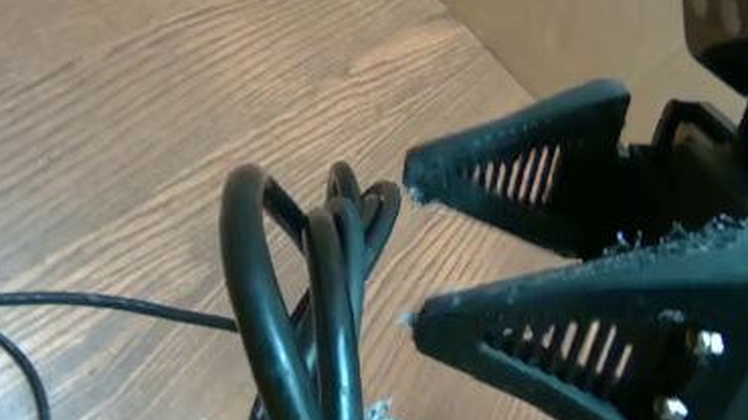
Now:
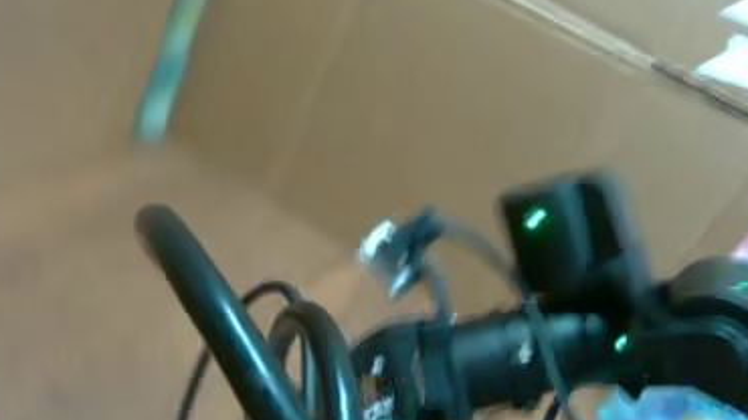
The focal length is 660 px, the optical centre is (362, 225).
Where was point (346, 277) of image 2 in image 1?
[433, 37]
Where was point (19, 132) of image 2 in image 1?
out of view
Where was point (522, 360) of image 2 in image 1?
moved
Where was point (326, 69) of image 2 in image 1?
out of view
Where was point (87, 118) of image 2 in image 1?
out of view
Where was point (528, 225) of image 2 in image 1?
moved
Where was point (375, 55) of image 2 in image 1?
out of view
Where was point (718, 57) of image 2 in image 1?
out of view
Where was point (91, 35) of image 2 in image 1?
out of view
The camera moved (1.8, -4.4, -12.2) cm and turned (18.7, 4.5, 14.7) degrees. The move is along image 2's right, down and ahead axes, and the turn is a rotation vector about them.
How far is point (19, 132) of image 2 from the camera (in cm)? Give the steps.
Same point in image 1: out of view, so can't triangulate
Estimated depth ≈ 77.9 cm
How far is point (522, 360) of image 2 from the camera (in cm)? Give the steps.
Same point in image 1: it moved, so can't triangulate
Estimated depth ≈ 38.1 cm
